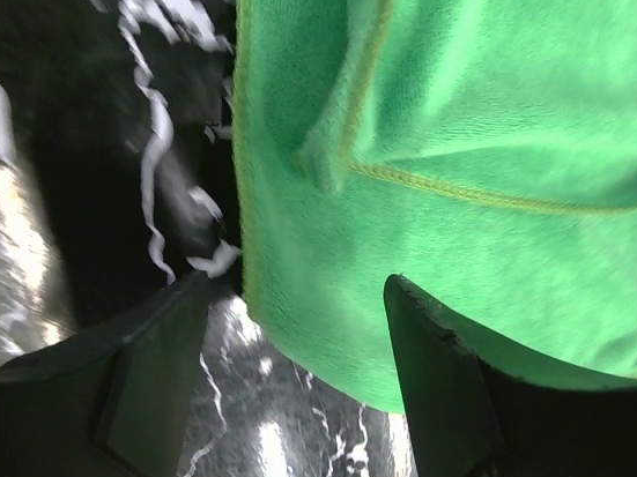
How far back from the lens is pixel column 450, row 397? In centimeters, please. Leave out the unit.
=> 9.0
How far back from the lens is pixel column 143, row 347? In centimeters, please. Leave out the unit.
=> 9.1
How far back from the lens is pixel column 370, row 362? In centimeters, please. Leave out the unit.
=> 16.5
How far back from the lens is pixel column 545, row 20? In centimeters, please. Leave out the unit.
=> 16.2
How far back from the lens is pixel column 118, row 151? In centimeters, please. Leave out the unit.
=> 13.1
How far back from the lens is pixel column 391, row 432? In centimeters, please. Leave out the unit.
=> 21.1
